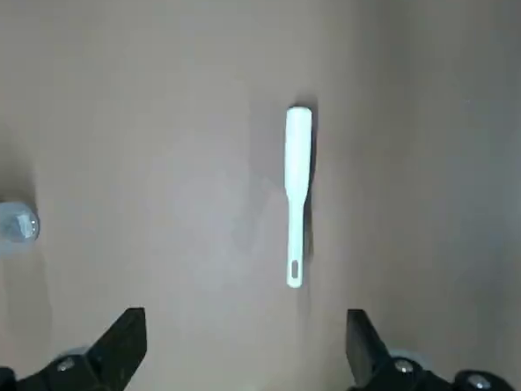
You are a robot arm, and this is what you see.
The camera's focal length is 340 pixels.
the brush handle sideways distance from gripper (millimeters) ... 47 to the right
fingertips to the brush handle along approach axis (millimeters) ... 373
